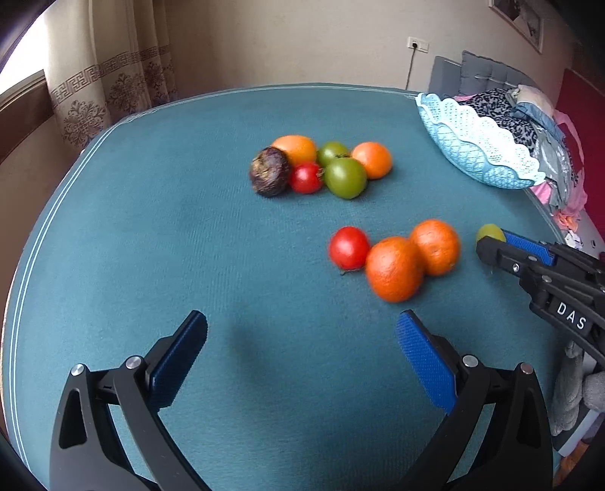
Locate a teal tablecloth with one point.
(189,246)
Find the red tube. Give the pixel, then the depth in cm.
I can't see the red tube here.
